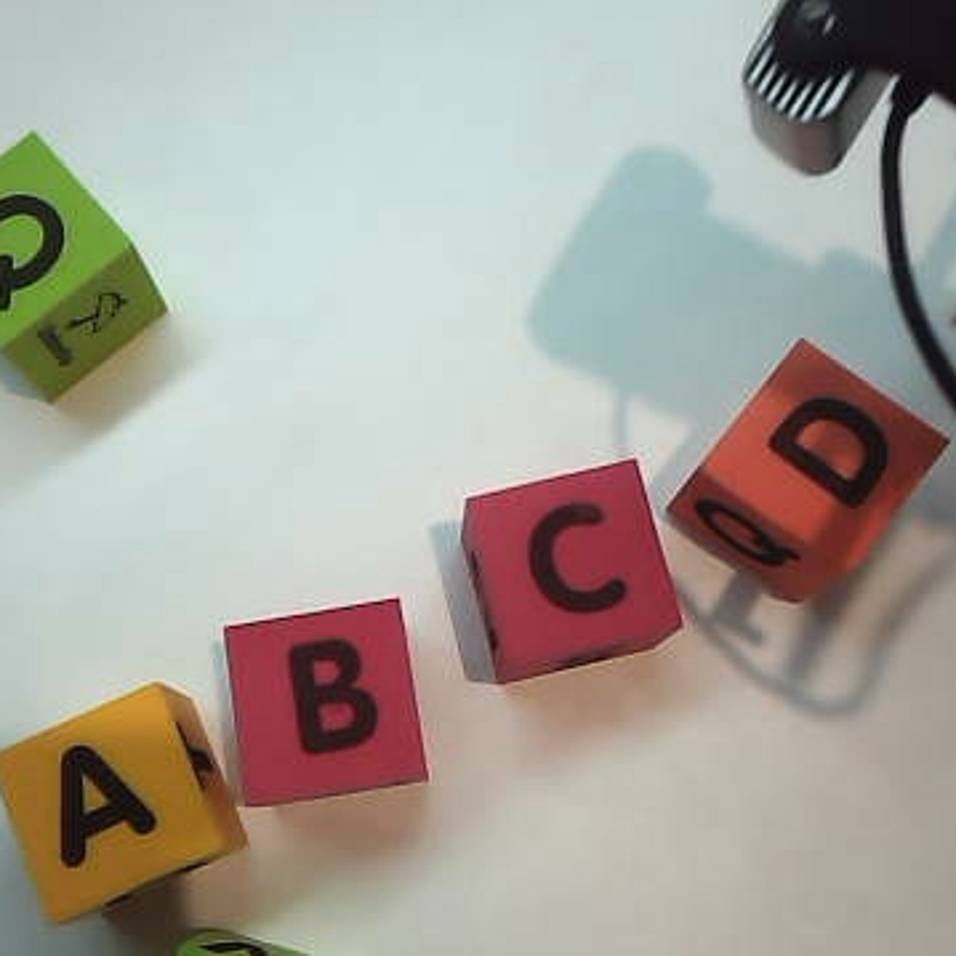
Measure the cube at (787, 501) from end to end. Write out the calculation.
Real span ≈ 6.7 cm
Opposite edges: (738, 569), (871, 389)
Span in the image = sqrt((871 - 738)^2 + (569 - 389)^2) = 224 px
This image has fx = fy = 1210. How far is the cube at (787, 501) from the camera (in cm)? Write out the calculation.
Depth = focal length * real span / span in the image = 1210 * 6.7 / 224 = 36.2 cm
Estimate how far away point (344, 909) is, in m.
0.369
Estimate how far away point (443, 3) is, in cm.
43.7
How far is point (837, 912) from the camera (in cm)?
36.5
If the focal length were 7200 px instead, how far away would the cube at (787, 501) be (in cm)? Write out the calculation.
Depth = focal length * real span / span in the image = 7200 * 6.7 / 224 = 215.4 cm
